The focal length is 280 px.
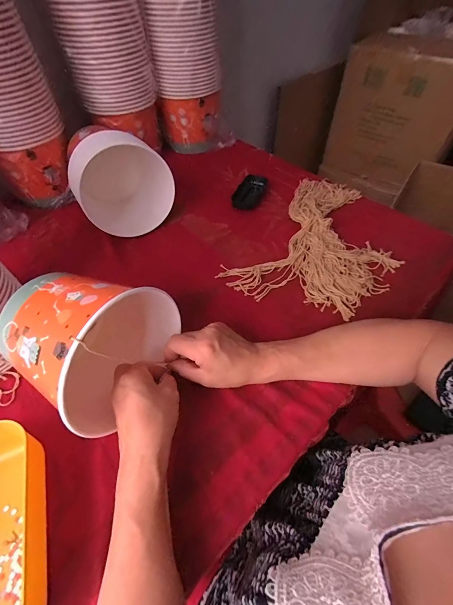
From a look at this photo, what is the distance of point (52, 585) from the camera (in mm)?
255

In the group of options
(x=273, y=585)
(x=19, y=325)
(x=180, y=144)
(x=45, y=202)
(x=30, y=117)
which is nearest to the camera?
(x=273, y=585)

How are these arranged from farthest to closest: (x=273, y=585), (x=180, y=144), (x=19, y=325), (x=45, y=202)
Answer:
1. (x=180, y=144)
2. (x=45, y=202)
3. (x=19, y=325)
4. (x=273, y=585)

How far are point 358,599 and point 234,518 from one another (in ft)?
0.460

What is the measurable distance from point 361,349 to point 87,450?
339 millimetres

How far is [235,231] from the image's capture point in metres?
0.550

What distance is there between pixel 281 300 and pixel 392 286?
0.189m

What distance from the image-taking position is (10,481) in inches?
11.91

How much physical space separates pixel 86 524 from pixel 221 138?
2.683ft

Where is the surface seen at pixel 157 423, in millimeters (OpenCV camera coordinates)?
(-67, 118, 271)

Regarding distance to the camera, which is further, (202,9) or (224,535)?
(202,9)

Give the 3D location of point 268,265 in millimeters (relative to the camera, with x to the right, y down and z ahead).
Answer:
(75, -64, 490)

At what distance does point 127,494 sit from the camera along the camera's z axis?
23.7cm

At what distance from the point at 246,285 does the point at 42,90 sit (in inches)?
19.40

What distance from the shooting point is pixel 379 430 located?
26.02 inches

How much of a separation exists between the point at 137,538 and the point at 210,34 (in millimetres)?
817

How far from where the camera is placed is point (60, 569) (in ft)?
0.860

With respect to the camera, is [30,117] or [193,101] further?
[193,101]

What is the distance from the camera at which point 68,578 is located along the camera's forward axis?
10.23 inches

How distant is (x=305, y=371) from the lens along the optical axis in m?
0.340

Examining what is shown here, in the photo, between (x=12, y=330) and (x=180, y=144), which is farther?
(x=180, y=144)

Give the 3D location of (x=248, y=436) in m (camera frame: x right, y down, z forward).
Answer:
(0.026, 0.159, 0.330)

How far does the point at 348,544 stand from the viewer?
0.208 metres
